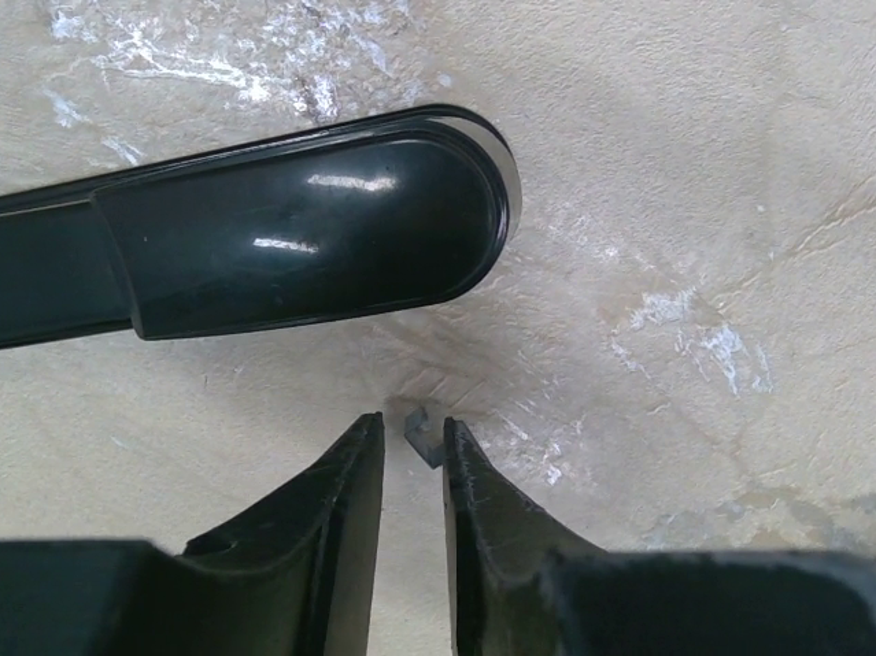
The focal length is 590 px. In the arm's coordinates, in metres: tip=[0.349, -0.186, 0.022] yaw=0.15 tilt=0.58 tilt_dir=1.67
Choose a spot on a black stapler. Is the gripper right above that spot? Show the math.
Black stapler: at (266, 247)
Going straight down, the gripper lands at: (412, 413)
Offset right in the picture: about -0.022 m
Offset up in the picture: about 0.051 m
Picture right, in the arm's axes = (cos(yaw), sin(yaw)) = (cos(0.15), sin(0.15)) = (0.989, 0.149)
Picture up, in the arm's axes = (-sin(yaw), cos(yaw)) = (-0.149, 0.989)
Move = offset right * picture right + offset up * picture up = -0.022 * (0.989, 0.149) + 0.051 * (-0.149, 0.989) = (-0.029, 0.047) m
New position = tip + move = (0.349, -0.186) + (-0.029, 0.047) = (0.320, -0.139) m
Length of the move = sqrt((-0.029)^2 + 0.047^2) = 0.055 m
Lined up (within 0.02 m)? 0.055 >= 0.02, so no
